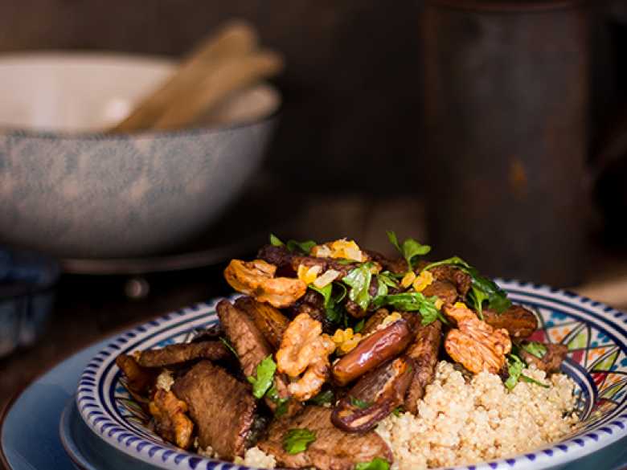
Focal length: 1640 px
Prompt: How far back from the lens is the wooden spoon located at (191, 73)?
(a) 62.3 centimeters
(b) 103.2 centimeters
(c) 22.7 centimeters
(d) 37.6 centimeters
Response: b

Prompt: At what distance from the camera does the spot at pixel (261, 215) appear?
(a) 30.9 centimeters
(b) 56.8 centimeters
(c) 16.8 centimeters
(d) 104.3 centimeters
Response: d

Prompt: Compute the depth of the browned meat slice located at (251, 348) in camera coordinates.
(a) 65.2 centimeters
(b) 44.2 centimeters
Response: a

Prompt: quick q: the spot at pixel (260, 206) farther from cam than the walnut half located at (305, 356)?
(a) No
(b) Yes
Response: b

Prompt: In the actual world, the browned meat slice located at (251, 348) is how far from the wooden spoon located at (191, 73)?
(a) 20.4 centimeters
(b) 41.1 centimeters
Response: b

